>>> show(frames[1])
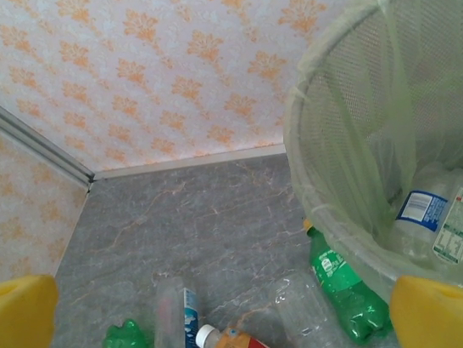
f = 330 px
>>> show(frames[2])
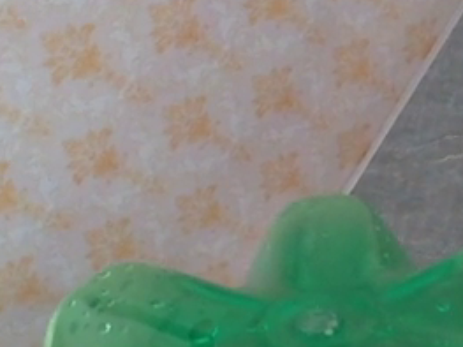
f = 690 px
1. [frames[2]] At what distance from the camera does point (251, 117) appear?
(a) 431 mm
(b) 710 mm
b
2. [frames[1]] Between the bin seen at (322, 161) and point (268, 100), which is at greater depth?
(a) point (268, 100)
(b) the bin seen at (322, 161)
a
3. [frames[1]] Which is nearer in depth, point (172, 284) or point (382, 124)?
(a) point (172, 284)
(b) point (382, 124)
b
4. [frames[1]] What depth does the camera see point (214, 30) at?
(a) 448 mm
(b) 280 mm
a
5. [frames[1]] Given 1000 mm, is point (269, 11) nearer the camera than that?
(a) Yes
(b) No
a
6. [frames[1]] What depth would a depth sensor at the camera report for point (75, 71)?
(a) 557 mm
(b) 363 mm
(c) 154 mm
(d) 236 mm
a
